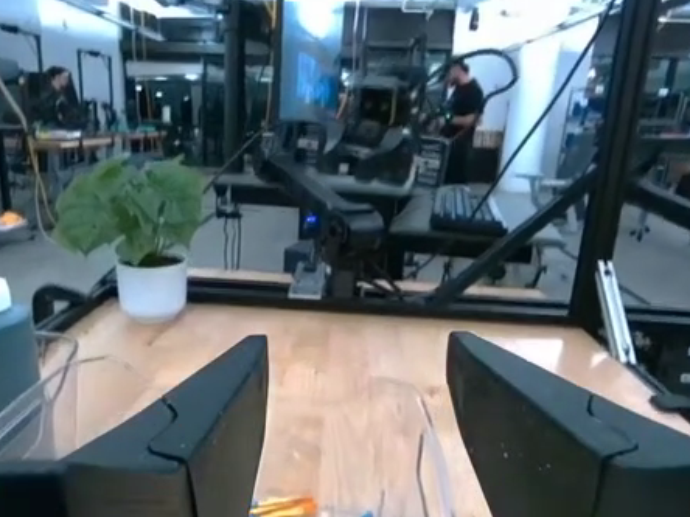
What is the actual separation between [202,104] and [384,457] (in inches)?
192.38

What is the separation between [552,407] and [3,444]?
0.329 metres

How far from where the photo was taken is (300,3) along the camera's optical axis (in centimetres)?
109.1

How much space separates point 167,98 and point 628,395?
16.452 feet

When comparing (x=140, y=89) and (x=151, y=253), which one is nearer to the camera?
(x=151, y=253)

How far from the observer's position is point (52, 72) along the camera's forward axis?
14.834ft

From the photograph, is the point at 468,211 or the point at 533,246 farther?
the point at 468,211

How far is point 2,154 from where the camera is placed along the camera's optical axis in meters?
3.804

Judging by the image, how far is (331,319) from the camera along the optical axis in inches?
29.22

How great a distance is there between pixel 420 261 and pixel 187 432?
3.415ft

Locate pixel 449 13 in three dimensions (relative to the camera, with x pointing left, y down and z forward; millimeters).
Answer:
(-921, -2182, 4536)

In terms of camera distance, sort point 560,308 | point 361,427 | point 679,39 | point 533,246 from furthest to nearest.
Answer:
1. point 679,39
2. point 533,246
3. point 560,308
4. point 361,427

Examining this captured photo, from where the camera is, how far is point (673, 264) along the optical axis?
4.430 meters

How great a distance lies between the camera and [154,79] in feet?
15.755

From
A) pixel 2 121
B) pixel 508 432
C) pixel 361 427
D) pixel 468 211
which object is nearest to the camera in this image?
pixel 508 432

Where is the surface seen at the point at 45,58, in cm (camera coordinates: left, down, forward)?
(293.6, -196.8, 469.2)

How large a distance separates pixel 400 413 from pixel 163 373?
0.265 meters

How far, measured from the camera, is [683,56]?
16.335ft

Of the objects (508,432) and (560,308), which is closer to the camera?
(508,432)

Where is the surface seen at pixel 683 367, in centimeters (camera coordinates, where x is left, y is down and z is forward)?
(-49.8, 16.1, 77.7)

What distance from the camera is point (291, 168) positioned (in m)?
0.881

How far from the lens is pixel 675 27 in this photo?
4.941 m

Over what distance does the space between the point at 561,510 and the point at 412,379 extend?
20.94 inches
